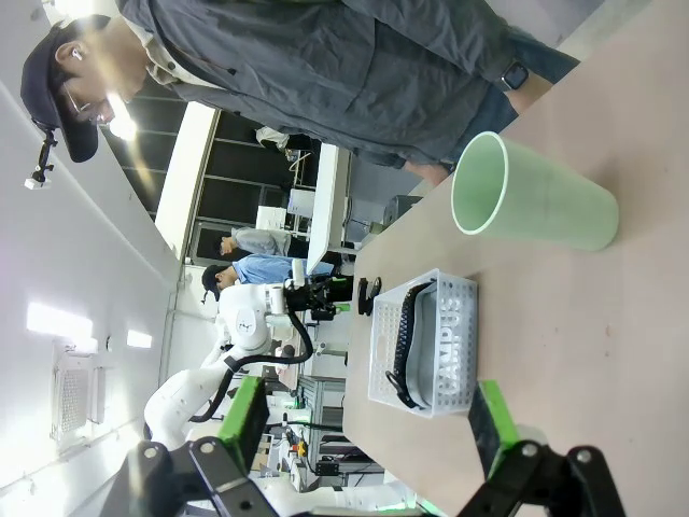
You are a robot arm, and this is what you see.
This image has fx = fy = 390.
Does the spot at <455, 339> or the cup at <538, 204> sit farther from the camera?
the spot at <455, 339>

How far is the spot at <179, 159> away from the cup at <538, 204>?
5350 mm

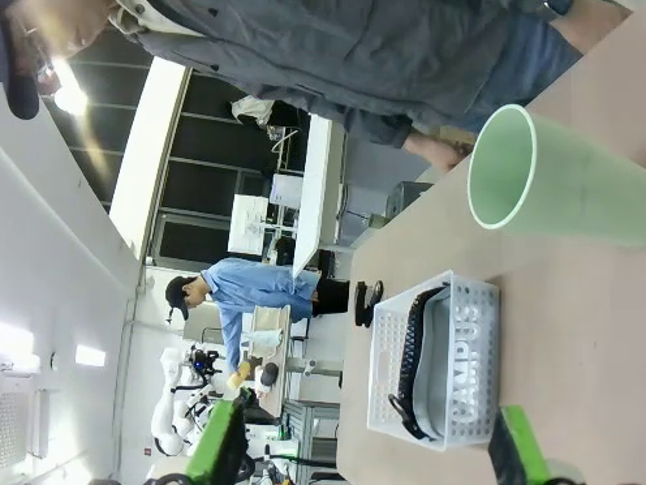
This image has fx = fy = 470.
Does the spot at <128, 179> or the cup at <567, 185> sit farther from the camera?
the spot at <128, 179>

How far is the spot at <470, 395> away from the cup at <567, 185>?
309 mm

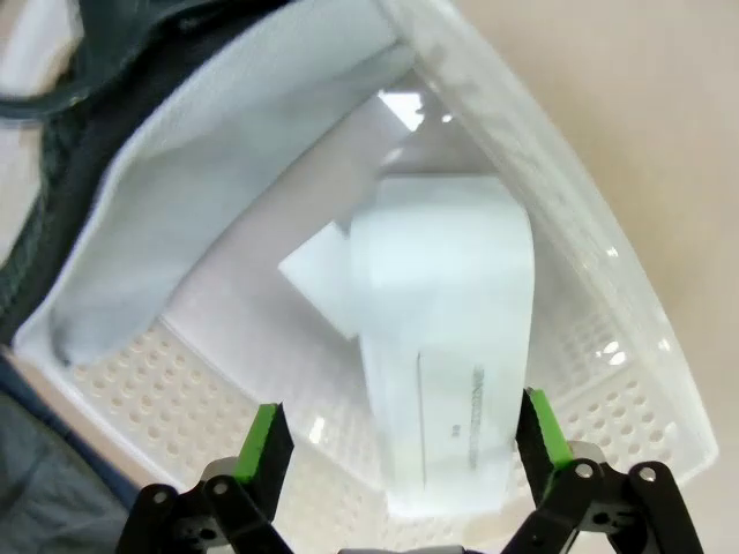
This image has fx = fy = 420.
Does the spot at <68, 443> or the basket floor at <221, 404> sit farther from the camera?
the spot at <68, 443>

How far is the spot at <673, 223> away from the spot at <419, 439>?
148 mm

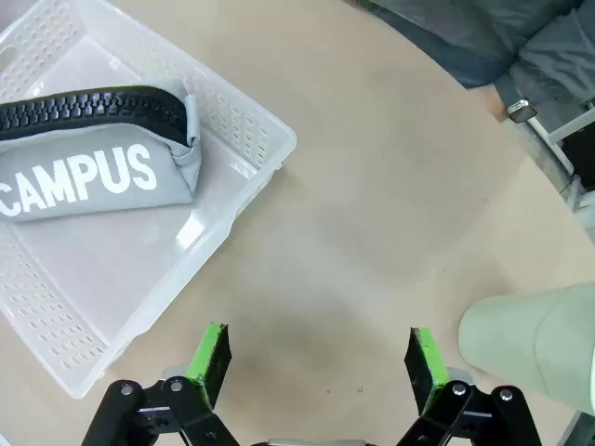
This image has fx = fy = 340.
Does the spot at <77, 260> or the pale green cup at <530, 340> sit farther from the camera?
the spot at <77, 260>

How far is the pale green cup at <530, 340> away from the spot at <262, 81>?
283 mm

